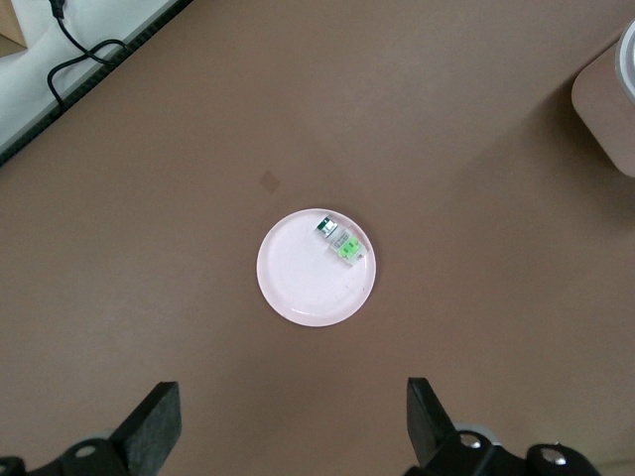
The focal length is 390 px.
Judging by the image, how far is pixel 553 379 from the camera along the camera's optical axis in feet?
2.054

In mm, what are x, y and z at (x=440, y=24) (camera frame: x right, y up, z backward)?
(181, 331, -578)

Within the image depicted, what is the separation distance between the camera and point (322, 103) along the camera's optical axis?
0.588 metres

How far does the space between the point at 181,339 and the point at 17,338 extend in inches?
10.56

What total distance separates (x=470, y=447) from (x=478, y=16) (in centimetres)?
65.1

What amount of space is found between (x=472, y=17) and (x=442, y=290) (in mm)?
420

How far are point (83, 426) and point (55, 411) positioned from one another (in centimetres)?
5.4

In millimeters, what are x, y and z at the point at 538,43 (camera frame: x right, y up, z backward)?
(332, 304, -580)

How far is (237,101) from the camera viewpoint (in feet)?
1.930

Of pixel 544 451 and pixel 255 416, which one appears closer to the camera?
pixel 544 451

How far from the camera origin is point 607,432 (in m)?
0.634

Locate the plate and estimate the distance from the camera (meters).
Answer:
(308, 283), 0.612 meters

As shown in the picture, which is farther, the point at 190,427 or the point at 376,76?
the point at 190,427

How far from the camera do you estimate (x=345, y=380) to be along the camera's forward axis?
24.66 inches

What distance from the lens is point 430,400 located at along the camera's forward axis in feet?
0.422

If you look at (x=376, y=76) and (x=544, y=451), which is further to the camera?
(x=376, y=76)

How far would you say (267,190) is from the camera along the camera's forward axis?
0.600m

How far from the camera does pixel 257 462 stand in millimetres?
639
